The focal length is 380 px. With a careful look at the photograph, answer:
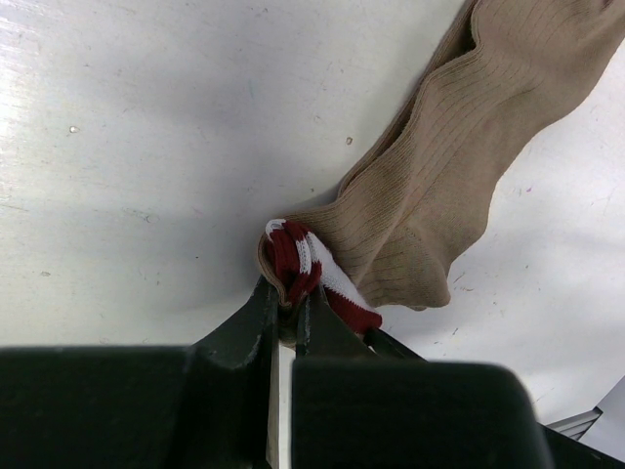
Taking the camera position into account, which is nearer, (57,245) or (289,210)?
(57,245)

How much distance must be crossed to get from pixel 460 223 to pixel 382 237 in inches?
1.89

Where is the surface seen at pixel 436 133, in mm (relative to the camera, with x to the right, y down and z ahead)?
(47, -39, 145)

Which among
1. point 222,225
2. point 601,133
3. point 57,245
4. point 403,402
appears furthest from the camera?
point 601,133

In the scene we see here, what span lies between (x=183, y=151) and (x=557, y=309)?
1.049ft

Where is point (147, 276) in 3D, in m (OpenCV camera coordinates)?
(-0.058, 0.014, 0.136)

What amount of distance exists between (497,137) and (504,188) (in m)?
0.043

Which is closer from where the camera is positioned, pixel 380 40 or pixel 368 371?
pixel 368 371

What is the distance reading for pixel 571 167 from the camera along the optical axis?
213 mm

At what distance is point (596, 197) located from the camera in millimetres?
242

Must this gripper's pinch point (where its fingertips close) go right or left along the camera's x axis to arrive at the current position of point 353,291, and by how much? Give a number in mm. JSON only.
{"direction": "right", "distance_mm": 23}

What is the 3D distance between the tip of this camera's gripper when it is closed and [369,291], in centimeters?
4.5

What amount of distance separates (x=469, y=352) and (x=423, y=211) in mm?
166

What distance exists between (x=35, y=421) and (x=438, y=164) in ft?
0.498

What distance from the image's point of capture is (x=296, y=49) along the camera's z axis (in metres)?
0.117

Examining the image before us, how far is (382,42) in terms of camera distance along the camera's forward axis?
0.417 feet

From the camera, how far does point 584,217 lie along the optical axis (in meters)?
0.249

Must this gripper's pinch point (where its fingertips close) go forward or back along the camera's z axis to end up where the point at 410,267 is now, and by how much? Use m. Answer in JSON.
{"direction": "forward", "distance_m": 0.023}

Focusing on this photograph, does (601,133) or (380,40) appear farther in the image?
(601,133)

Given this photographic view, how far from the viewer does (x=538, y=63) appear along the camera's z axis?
14.4 cm

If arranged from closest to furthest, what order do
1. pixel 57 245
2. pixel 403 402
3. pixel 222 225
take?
pixel 403 402
pixel 57 245
pixel 222 225

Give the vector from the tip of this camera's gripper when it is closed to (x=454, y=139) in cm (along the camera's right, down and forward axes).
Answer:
(6.3, -5.6, 0.2)

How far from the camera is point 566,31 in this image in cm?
14.6

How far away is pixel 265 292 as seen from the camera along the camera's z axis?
0.120 meters

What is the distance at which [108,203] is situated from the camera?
11.7 cm

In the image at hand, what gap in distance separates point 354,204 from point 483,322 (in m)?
0.176

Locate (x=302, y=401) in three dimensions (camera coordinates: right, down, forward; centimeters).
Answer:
(-0.1, 1.4, 3.1)
